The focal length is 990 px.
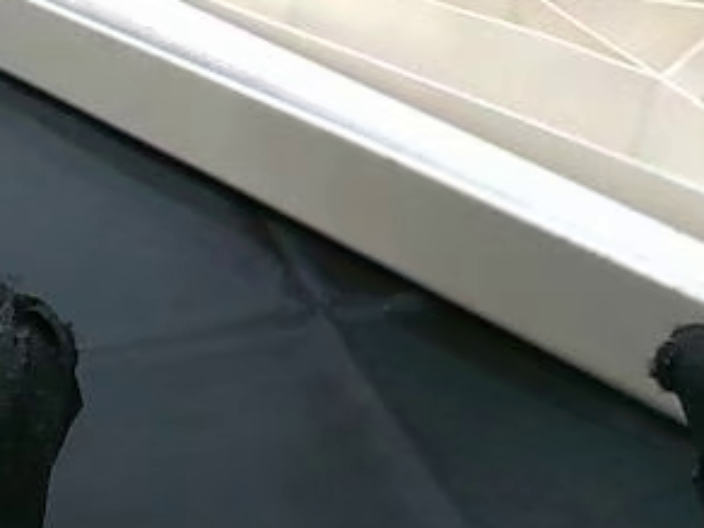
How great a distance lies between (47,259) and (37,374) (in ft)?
0.610

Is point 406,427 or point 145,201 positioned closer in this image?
point 406,427

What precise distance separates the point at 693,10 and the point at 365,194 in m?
0.212

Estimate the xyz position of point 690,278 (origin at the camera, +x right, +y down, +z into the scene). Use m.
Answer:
(0.076, 0.003, 0.225)

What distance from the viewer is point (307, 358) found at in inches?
9.71

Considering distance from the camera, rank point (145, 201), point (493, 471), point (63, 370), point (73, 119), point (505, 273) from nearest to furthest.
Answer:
point (63, 370) < point (493, 471) < point (505, 273) < point (145, 201) < point (73, 119)

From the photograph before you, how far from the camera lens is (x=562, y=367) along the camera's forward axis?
9.98 inches

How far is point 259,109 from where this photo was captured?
0.292 meters

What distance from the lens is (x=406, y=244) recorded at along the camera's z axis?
0.275 m

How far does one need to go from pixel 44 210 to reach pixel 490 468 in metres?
0.152

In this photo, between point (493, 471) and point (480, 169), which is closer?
point (493, 471)

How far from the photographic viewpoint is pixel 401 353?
25.1 cm

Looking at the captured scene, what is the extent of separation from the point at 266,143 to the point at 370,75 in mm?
42

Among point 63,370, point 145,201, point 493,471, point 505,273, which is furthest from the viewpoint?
point 145,201

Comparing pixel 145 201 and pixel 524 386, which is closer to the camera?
pixel 524 386

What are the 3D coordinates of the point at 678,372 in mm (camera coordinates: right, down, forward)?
(34, 11, 105)

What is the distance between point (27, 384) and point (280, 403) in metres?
0.144

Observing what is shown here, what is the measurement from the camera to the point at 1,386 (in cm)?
8.3

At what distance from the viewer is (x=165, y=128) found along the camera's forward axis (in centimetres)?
31.9

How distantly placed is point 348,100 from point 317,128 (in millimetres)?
16

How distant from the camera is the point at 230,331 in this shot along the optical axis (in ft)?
0.825

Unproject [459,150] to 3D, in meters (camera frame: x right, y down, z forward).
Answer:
(0.029, -0.031, 0.269)

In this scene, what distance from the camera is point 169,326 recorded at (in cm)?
25.1
